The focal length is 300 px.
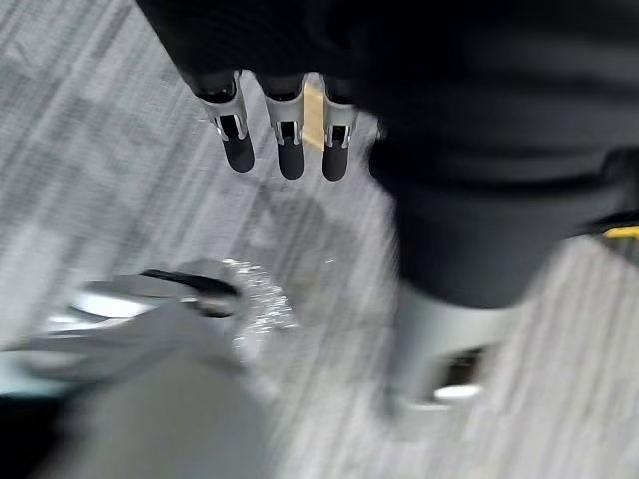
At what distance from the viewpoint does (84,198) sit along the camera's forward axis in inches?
24.95

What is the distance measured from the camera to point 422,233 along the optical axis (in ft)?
0.321

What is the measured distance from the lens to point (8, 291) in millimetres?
589

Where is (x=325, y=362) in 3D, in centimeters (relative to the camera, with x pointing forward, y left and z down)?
(75.1, 0.5, 28.4)

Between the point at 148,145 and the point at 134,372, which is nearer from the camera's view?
the point at 134,372

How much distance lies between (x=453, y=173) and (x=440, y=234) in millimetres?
20

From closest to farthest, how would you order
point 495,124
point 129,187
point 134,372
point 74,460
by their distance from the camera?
point 495,124 → point 74,460 → point 134,372 → point 129,187

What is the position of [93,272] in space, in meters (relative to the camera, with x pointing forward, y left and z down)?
(0.629, 0.487, 0.051)

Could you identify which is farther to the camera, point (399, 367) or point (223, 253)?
point (223, 253)

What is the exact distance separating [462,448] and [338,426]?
330mm

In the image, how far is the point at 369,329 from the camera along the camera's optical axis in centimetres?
78.3

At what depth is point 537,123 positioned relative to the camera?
0.233 feet

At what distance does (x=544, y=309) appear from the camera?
867 mm

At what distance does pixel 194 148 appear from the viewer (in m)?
0.700

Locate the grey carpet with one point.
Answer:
[120, 151]

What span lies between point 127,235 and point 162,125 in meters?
0.258

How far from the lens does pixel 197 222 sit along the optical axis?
69.4 cm
